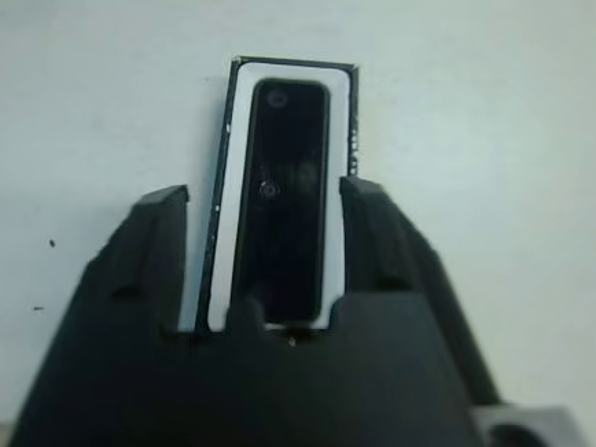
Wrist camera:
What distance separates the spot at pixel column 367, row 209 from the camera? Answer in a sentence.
The camera is separated from the spot at pixel column 367, row 209 by 3.7 in.
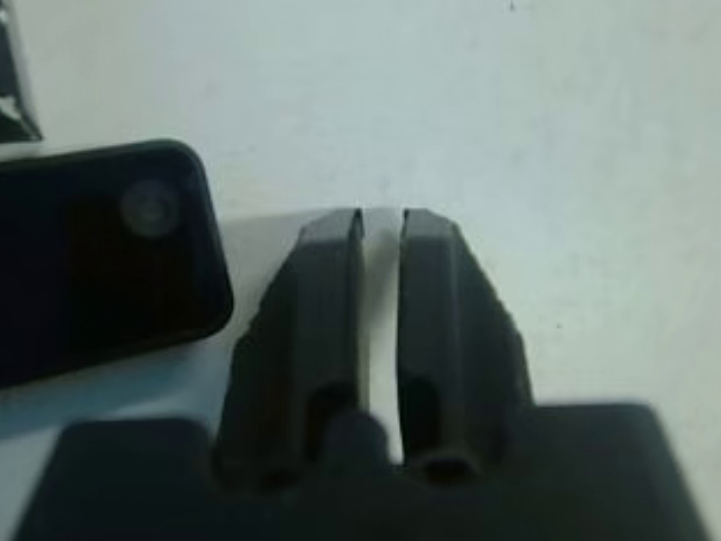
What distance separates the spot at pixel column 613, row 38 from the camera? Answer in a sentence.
The camera is separated from the spot at pixel column 613, row 38 by 5.3 in.
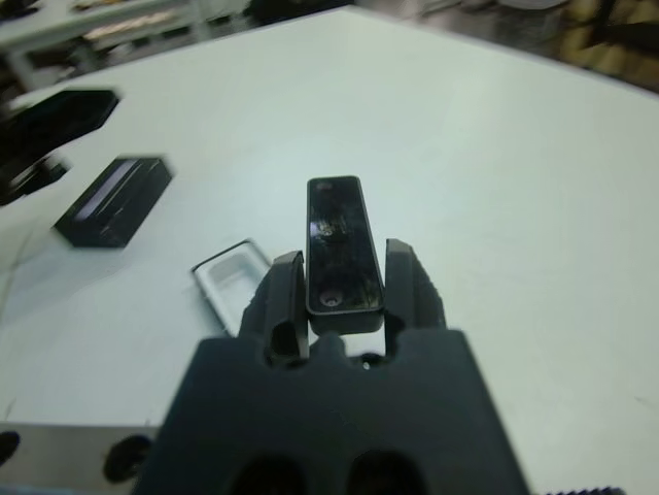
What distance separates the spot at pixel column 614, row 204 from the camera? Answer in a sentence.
The camera is separated from the spot at pixel column 614, row 204 by 10.5 in.
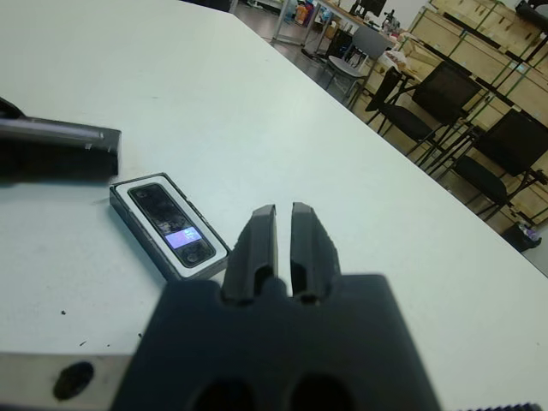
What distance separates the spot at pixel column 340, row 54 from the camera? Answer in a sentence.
The camera is separated from the spot at pixel column 340, row 54 by 134.1 in.
